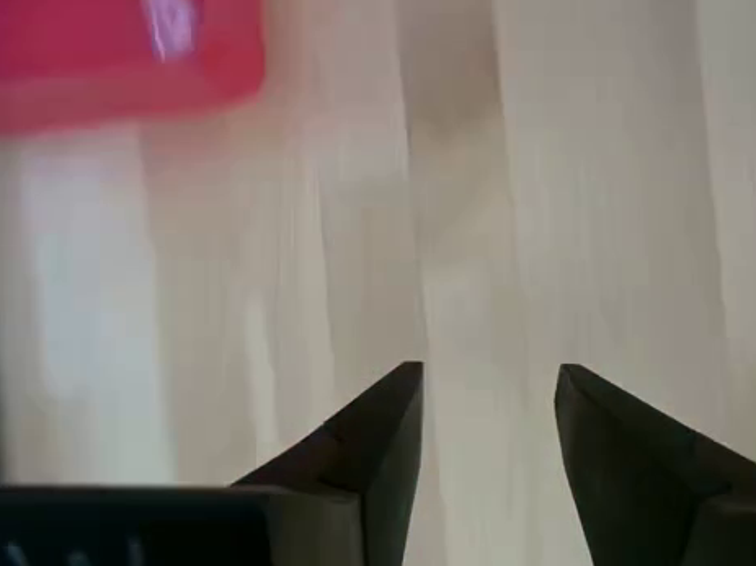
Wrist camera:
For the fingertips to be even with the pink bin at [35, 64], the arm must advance 21.2 centimetres.
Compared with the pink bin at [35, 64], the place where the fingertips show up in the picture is lower.
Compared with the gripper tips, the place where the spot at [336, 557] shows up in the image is lower.
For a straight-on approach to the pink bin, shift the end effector 23.3 centimetres to the left and 7.7 centimetres up.
